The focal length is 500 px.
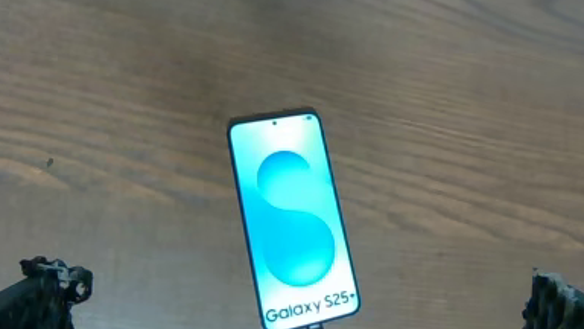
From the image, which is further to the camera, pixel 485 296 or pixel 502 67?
pixel 502 67

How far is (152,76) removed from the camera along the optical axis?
0.386 meters

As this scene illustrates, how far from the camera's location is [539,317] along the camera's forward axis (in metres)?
0.100

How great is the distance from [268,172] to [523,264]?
23.5cm

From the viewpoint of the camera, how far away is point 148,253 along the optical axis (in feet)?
1.180

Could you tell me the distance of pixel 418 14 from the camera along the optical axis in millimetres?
453

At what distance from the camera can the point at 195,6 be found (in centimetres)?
40.5

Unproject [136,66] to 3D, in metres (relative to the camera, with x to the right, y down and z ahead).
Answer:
(-0.122, -0.077, 0.384)

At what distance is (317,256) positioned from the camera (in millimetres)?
377

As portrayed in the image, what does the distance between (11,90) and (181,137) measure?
0.126 m

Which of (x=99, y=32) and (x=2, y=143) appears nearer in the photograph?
(x=2, y=143)

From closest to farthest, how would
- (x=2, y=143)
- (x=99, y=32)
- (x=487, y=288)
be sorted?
(x=2, y=143), (x=99, y=32), (x=487, y=288)

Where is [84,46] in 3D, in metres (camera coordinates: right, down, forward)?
(-0.160, -0.091, 0.379)

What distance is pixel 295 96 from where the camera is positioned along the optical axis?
1.341 ft

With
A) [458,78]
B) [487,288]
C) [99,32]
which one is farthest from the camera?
[458,78]

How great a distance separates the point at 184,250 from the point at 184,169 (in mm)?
60

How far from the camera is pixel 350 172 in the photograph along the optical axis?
40.6cm

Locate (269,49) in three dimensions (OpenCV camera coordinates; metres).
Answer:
(-0.019, -0.097, 0.413)

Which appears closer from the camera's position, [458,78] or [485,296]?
[485,296]

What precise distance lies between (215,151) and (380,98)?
0.150 metres

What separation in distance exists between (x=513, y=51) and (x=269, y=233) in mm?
299

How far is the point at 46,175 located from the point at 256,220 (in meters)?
0.153

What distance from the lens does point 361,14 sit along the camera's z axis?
1.441 ft
